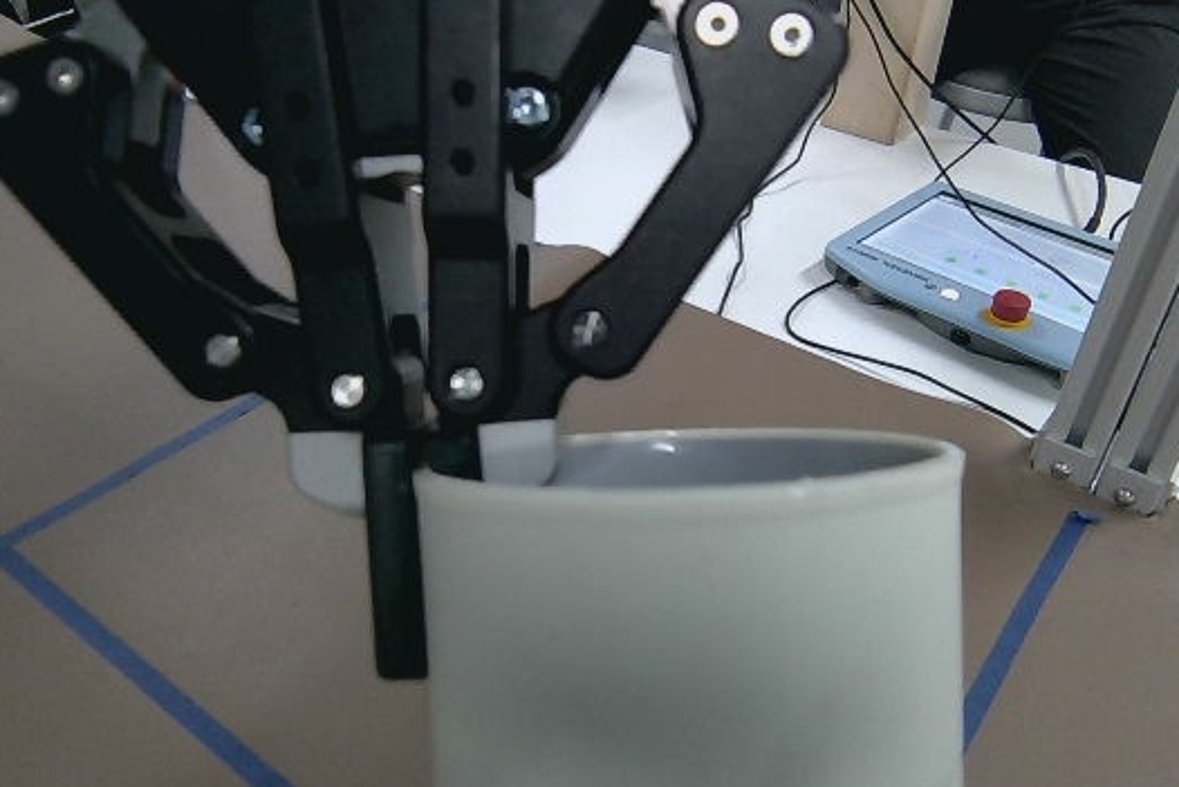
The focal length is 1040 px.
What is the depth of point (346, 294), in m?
0.15
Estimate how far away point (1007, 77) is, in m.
1.49
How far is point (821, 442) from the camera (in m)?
0.19
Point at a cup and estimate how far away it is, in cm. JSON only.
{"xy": [695, 635], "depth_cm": 13.1}
